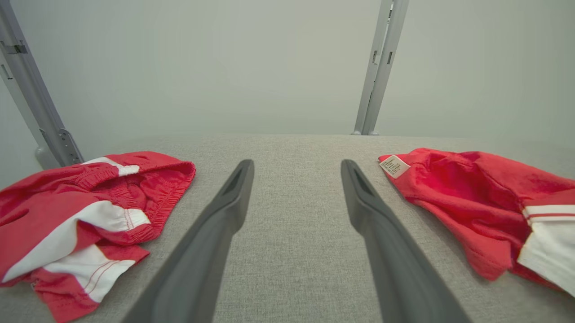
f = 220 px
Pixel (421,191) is 24 mm above the table.
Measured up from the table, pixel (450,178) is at 27 mm.
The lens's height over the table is 194 mm.
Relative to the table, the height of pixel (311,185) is 0 mm.
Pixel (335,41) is 127 mm above the table.
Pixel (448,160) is 45 mm above the table.
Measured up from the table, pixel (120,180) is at 24 mm.
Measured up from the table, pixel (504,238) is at 19 mm.
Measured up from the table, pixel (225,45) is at 108 mm.
